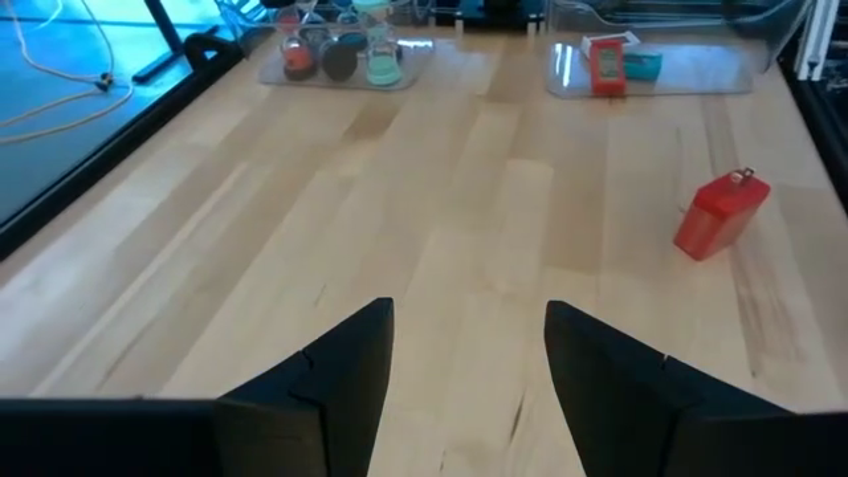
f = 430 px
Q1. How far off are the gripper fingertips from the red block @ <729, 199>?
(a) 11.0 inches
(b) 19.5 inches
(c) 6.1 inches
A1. (a)

